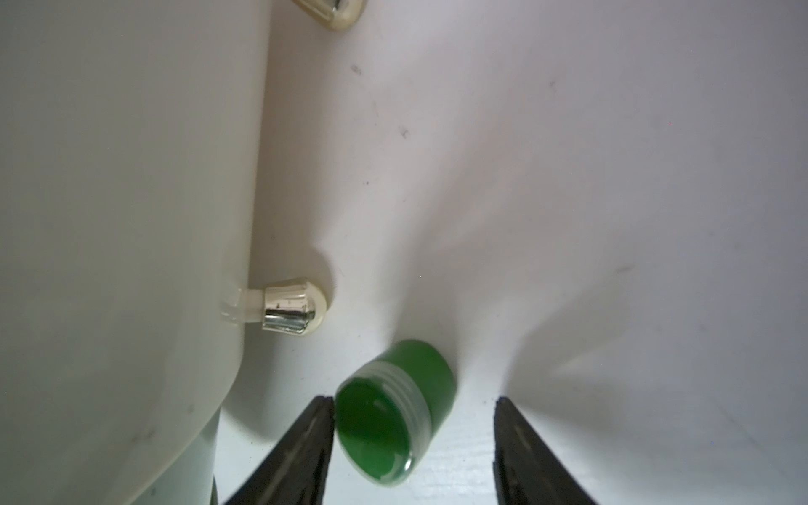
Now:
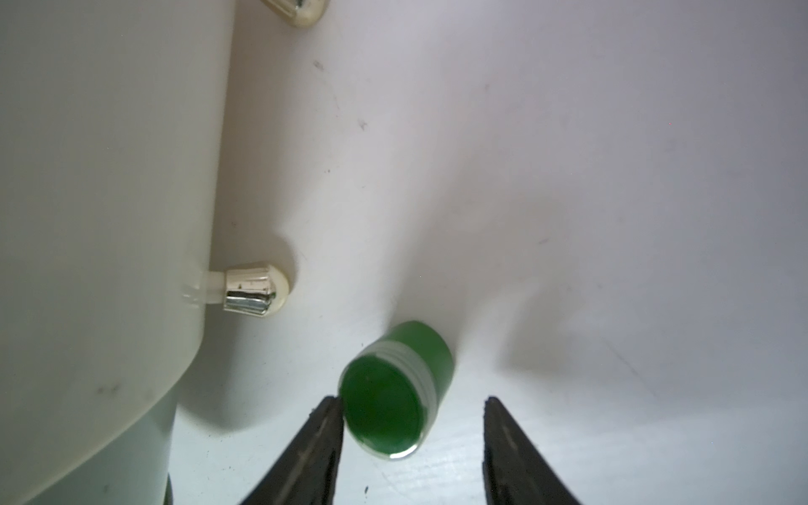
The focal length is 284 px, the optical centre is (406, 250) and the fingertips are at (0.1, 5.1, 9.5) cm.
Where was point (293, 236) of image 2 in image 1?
[330, 251]
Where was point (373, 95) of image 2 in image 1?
[416, 100]
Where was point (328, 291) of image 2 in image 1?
[367, 311]
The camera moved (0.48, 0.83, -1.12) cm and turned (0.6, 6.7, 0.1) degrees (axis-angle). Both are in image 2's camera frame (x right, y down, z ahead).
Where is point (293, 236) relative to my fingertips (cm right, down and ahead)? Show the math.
Match in image 1: (330, 251)
Lens distortion: small
With the camera's turn undone = (330, 251) rotated by (-0.6, -6.7, -0.1) degrees = (293, 254)
Shift in y = 254 - 236 = 18 px
Pixels from centre = 254 - 250 = 4 px
Depth = (focal length × move down - pixels from centre × move ahead) / shift = (284 × 0.83 - 4 × (-1.12)) / 18 = (235.72 - (-4.48)) / 18 = 240.2 / 18 = 13.3 cm
Right of the camera = (x - centre x) × depth / focal length = (293 - 406) × 13.3 / 284 = -5.3 cm
Down from the camera = (y - centre y) × depth / focal length = (236 - 250) × 13.3 / 284 = -0.7 cm
From the fingertips = (right, down, depth) - fingertips = (-5.3, -0.7, 13.3) - (0.1, 5.1, 9.5) = (-5.4, -5.8, 3.8) cm
If I closed now, would that point be between the fingertips? no
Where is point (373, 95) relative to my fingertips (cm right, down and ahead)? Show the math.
Match in image 1: (416, 100)
Lens distortion: small
With the camera's turn undone = (416, 100) rotated by (-0.6, -6.7, -0.1) degrees = (383, 103)
Shift in x = 383 - 373 = 10 px
Pixels from centre = 383 - 406 = -23 px
Depth = (focal length × move right - pixels from centre × move ahead) / shift = (284 × 0.48 - (-23) × (-1.12)) / 10 = (136.32 - 25.76) / 10 = 110.56 / 10 = 11.1 cm
Right of the camera ≈ -1.3 cm
Down from the camera ≈ -5.7 cm
From the fingertips = (right, down, depth) - fingertips = (-1.3, -5.7, 11.1) - (0.1, 5.1, 9.5) = (-1.4, -10.8, 1.6) cm
If I closed now, would that point be between the fingertips? no
